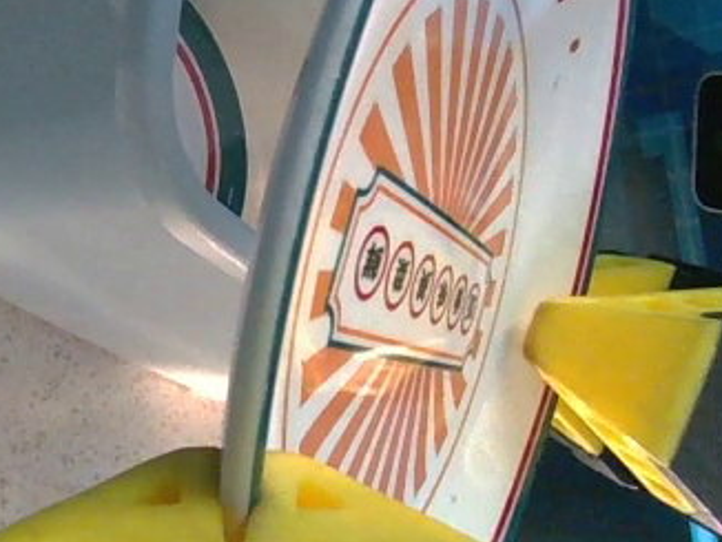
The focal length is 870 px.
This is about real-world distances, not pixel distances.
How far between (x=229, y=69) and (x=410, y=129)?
14.73 inches

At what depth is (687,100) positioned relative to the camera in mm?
722

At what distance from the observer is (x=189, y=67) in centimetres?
46.4

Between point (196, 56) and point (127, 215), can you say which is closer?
point (127, 215)

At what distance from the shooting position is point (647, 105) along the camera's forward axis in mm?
736

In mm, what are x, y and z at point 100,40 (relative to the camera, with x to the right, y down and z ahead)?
(-78, -69, 247)

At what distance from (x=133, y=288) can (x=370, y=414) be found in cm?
19.3

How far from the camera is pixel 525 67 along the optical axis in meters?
0.175

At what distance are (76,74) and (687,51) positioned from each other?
1.935 feet

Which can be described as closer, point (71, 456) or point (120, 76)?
point (120, 76)

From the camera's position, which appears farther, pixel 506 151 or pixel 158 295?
pixel 158 295

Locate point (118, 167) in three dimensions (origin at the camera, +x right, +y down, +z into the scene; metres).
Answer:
(-0.070, -0.030, 0.241)

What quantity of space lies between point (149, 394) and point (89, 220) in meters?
0.229

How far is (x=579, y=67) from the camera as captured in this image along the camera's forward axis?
0.657ft

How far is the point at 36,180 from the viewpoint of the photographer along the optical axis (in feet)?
0.876

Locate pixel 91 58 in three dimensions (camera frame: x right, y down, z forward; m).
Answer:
(-0.081, -0.064, 0.248)

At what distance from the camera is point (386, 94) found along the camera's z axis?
12.3 centimetres

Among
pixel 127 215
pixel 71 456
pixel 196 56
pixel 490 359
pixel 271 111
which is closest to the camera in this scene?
pixel 490 359

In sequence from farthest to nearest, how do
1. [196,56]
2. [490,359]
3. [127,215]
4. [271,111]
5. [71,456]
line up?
[271,111], [196,56], [71,456], [127,215], [490,359]

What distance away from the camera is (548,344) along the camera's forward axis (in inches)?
8.31

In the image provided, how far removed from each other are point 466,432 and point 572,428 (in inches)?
2.46

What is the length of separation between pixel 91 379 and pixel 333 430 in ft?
1.091

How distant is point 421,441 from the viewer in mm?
174
